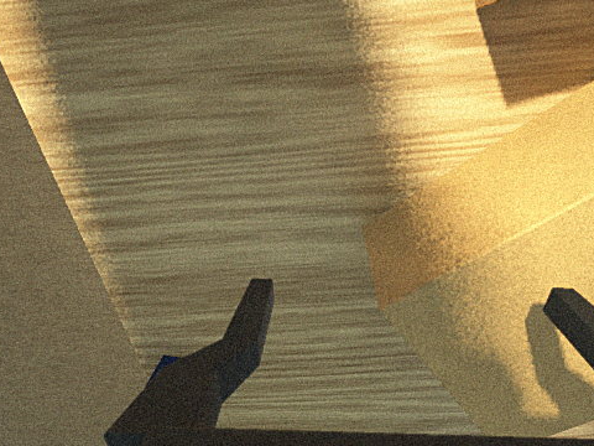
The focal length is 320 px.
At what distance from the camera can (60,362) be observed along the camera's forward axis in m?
1.55

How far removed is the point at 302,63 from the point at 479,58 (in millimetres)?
87

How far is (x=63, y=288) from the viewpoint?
4.432 feet

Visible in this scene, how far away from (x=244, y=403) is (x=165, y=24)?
0.895 ft

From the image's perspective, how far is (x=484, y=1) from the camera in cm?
13.0

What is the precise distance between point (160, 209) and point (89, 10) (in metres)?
0.10

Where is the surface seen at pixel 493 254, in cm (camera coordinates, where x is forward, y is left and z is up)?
(10.9, -7.1, -1.1)

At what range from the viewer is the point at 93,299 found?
1363 millimetres

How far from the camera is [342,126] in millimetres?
169

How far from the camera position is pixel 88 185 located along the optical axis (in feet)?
0.65

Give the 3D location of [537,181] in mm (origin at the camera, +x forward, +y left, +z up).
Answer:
(118, -96, 17)

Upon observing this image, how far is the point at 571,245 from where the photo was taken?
0.10 meters

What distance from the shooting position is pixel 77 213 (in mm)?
208

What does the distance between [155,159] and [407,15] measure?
0.15m

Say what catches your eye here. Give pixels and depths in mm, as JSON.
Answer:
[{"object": "box", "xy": [566, 226], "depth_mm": 101}]
